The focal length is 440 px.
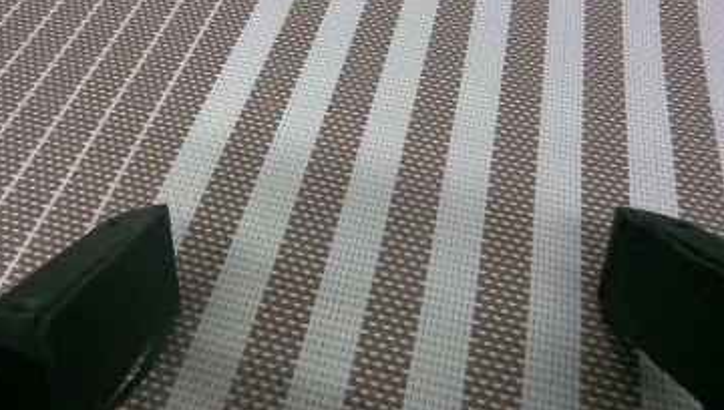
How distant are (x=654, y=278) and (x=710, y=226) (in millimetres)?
50

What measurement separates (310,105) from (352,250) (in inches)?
1.72

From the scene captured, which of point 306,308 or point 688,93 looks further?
point 688,93

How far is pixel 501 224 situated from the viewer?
106 millimetres

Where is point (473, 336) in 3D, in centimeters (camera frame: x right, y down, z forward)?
(2.4, 2.8, 9.5)

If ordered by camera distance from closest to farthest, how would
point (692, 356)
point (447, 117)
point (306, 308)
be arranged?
point (692, 356), point (306, 308), point (447, 117)

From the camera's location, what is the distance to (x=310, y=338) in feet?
0.307

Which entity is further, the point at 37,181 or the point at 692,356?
the point at 37,181

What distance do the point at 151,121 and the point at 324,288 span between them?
67mm

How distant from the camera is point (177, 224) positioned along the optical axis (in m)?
0.104

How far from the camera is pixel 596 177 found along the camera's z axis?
4.42 inches

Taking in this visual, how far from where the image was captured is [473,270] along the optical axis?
0.101 m

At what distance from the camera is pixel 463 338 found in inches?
3.72

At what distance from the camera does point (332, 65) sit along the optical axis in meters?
0.127

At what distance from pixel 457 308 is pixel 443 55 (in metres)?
0.074

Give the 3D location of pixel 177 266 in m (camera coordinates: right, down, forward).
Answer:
(-0.042, 0.014, 0.100)

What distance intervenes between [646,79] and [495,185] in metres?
0.060

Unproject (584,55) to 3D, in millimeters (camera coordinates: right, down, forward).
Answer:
(66, -45, 131)

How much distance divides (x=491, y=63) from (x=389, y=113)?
36mm

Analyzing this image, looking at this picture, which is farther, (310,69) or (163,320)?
(310,69)

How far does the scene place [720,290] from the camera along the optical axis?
62 mm

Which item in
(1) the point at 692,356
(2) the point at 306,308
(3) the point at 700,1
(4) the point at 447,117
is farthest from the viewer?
(3) the point at 700,1

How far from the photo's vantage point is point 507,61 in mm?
129
